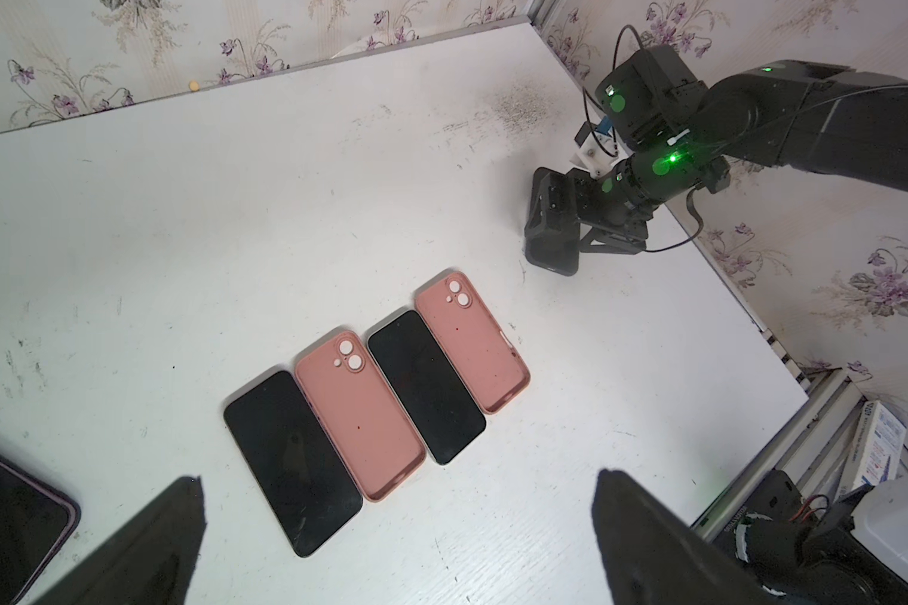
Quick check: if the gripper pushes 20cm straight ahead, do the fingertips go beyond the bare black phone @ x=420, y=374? No
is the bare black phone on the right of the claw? Yes
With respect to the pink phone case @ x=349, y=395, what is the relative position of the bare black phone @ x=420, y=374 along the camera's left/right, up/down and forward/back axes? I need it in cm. Right: 7.5cm, then up: 1.4cm, then forward: 2.1cm
